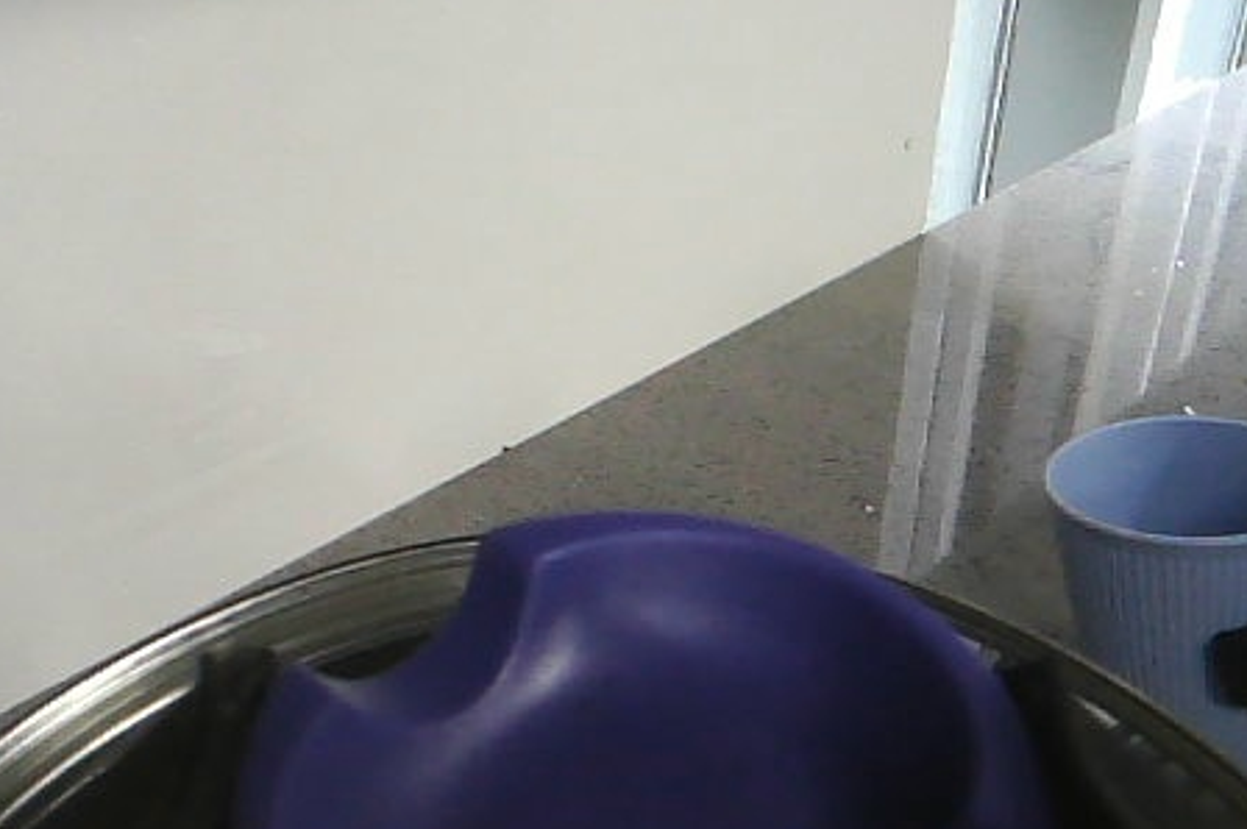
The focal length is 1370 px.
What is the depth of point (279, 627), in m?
0.20
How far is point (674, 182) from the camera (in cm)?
66.2
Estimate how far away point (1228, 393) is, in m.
0.70
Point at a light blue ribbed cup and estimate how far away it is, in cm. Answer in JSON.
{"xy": [1192, 518], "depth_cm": 46.0}
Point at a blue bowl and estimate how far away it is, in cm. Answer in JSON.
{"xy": [691, 816], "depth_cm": 11.1}
